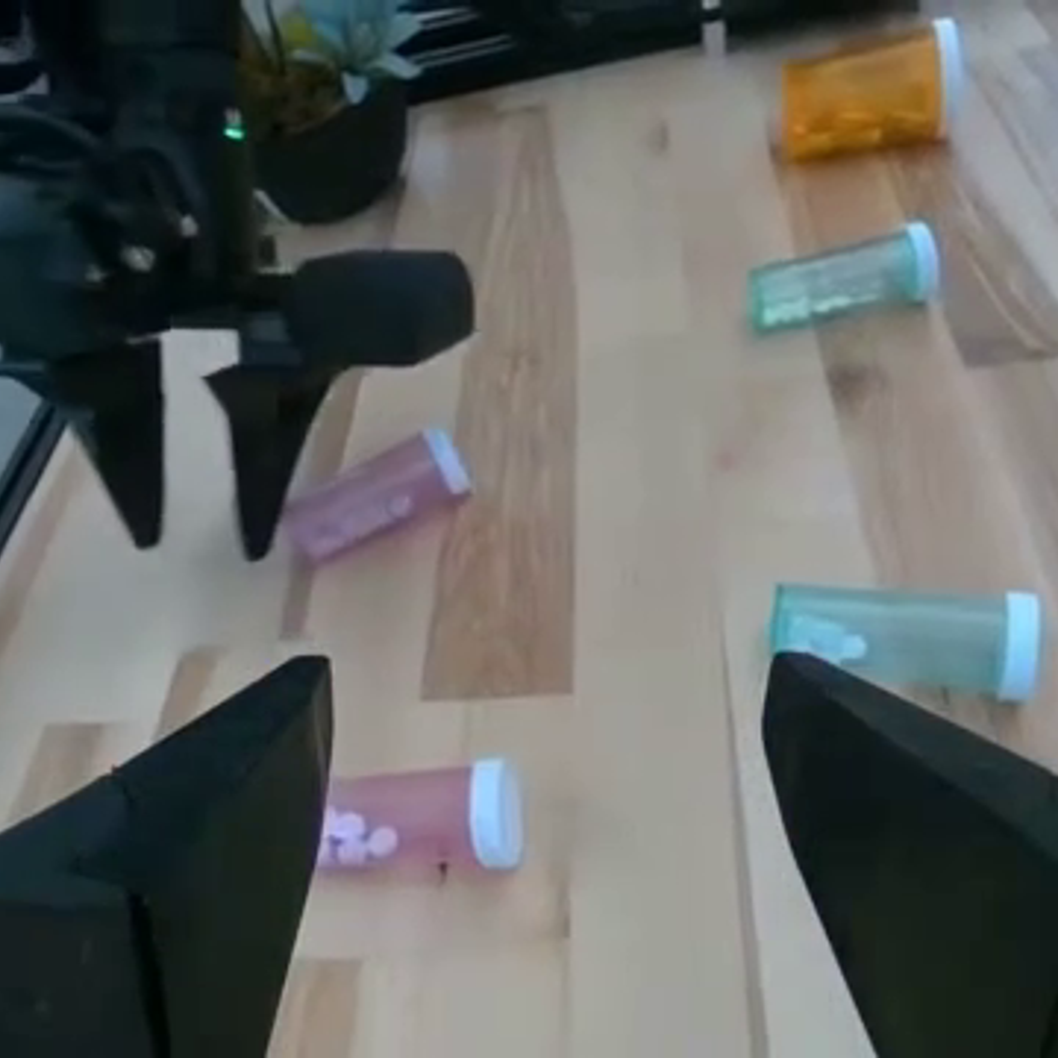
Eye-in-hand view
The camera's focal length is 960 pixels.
What's the camera depth reading for the cap @ [495, 803], in centimeters?
Answer: 23.4 cm
How far from the cap @ [495, 803] is the pink bottle @ [409, 483], in centimeters?
Answer: 12.9 cm
In the real world, how wide is the pink bottle @ [409, 483], in centimeters?
Answer: 2.6 cm
how long is the pink bottle @ [409, 483]
[centimeters]
Answer: 6.3 cm
